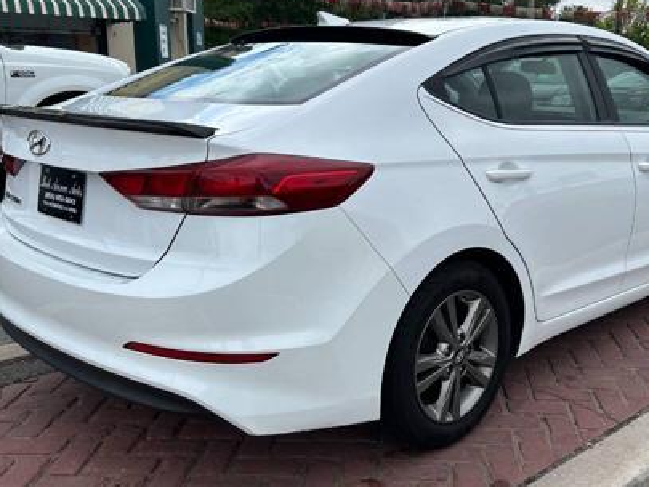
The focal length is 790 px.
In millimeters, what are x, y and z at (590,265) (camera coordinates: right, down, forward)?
(1181, 96, 3439)

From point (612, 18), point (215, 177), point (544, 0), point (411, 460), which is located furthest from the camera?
point (544, 0)

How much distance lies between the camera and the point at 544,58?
3.47m

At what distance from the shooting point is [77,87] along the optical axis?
8.03 metres

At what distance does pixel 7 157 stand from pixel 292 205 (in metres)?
1.49

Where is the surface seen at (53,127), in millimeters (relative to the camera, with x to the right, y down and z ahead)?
(-941, -406, 2836)

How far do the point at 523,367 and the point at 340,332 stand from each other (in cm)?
160

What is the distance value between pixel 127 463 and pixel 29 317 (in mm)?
630

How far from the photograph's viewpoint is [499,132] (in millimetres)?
2999

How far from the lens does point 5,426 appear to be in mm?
3248

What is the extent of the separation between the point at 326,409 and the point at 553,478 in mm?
873

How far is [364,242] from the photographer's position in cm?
247

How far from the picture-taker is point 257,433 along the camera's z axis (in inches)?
97.1

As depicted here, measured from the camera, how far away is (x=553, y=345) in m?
4.01

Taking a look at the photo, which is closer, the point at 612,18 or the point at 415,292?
the point at 415,292

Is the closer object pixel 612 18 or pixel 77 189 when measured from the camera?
pixel 77 189

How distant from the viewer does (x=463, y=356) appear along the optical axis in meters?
2.93

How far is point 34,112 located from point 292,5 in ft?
101

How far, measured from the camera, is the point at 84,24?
580 inches

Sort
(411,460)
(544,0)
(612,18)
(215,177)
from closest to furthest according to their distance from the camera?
(215,177)
(411,460)
(612,18)
(544,0)

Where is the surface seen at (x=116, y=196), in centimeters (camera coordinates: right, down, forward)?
(-66, -15, 259)

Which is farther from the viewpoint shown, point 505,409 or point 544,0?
point 544,0

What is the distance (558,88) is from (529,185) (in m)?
0.69
